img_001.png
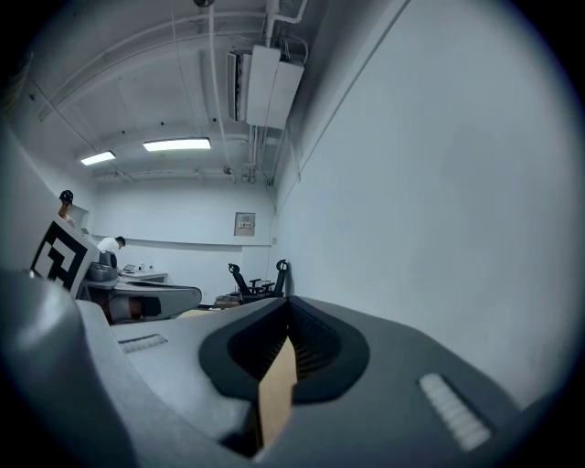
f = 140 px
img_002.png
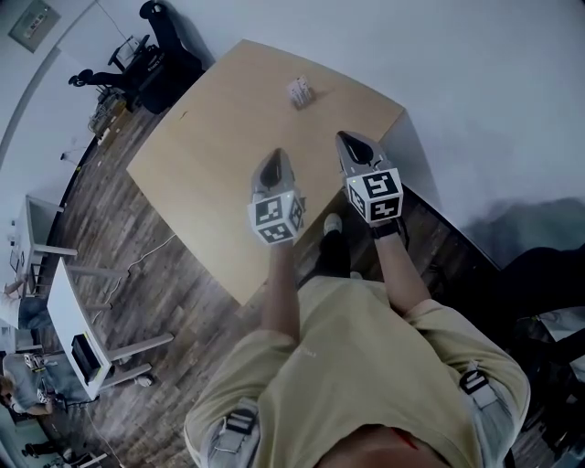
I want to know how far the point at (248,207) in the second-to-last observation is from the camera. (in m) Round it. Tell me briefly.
Roughly 3.1 m.
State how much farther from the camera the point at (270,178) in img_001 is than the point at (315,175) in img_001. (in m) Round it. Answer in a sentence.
The gap is 2.0 m.
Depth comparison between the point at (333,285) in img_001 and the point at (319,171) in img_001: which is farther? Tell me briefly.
The point at (319,171) in img_001, I'd say.
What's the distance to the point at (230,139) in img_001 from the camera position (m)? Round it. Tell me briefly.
Depth: 2.0 m.
